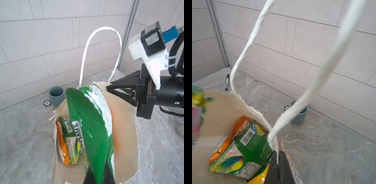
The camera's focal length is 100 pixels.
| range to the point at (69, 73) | 679 mm |
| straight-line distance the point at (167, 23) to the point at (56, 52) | 604 mm |
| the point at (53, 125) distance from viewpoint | 486 mm |
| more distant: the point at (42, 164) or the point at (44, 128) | the point at (44, 128) |
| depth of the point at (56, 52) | 551 mm |
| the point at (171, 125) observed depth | 534 mm |
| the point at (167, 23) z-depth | 549 mm |
